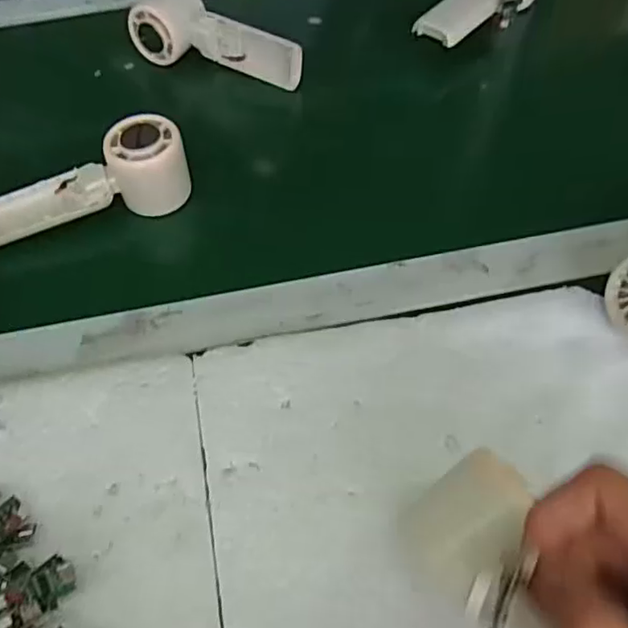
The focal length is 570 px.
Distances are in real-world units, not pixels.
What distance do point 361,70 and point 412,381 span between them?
63.8 cm

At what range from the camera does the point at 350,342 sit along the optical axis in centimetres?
36.3

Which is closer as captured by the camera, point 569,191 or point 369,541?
point 369,541

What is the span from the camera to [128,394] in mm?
333

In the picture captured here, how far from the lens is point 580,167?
30.86 inches

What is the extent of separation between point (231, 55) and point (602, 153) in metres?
0.50

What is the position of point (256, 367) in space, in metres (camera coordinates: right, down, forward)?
(-0.036, 0.033, 0.350)

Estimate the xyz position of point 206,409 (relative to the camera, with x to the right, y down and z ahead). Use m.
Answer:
(-0.064, 0.057, 0.334)

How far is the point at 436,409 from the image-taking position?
0.34 metres

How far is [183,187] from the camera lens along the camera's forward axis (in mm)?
431

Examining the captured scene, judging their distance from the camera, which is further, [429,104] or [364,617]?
[429,104]

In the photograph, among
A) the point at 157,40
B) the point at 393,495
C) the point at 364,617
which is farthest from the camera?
the point at 157,40

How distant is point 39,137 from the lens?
27.56 inches

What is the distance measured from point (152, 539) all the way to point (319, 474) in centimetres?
9.5

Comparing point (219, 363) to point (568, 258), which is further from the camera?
point (568, 258)

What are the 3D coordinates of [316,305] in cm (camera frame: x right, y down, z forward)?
(0.1, -0.6, 39.1)

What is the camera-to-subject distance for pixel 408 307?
1.261 feet

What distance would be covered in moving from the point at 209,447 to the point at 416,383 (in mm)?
128

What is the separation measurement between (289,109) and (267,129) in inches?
1.22

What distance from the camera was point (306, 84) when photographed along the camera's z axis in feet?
2.78

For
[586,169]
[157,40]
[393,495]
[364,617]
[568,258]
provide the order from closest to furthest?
[364,617]
[393,495]
[568,258]
[157,40]
[586,169]

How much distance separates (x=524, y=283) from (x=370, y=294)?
104 millimetres

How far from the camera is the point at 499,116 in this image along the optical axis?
0.83 meters
